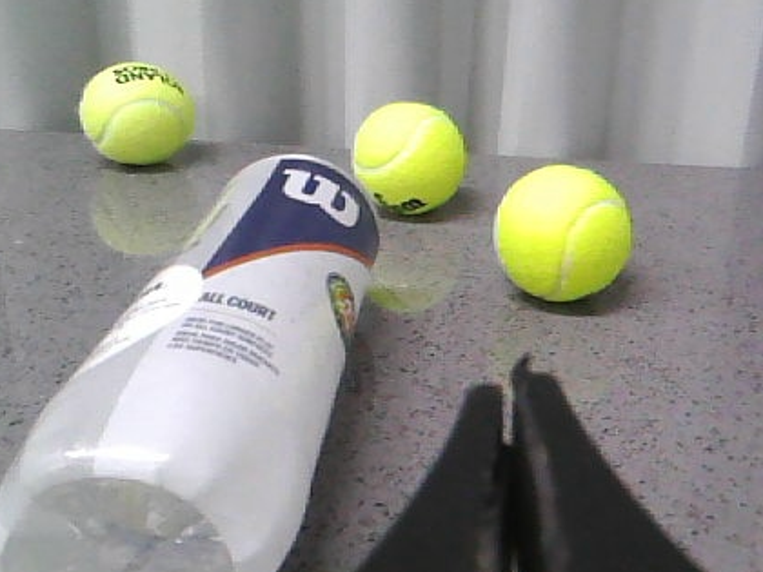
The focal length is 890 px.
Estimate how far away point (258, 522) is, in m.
0.219
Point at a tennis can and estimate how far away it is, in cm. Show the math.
Pixel: (204, 396)
Edge pixels: (103, 340), (309, 492)
Span in pixels = sqrt((309 - 103)^2 + (492 - 340)^2) = 256 px
Physical span ≈ 7.1 cm
Distance = focal length * physical span / span in pixels = 890 * 7.1 / 256 = 24.7 cm
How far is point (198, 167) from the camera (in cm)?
60.2
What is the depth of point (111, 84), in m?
0.568
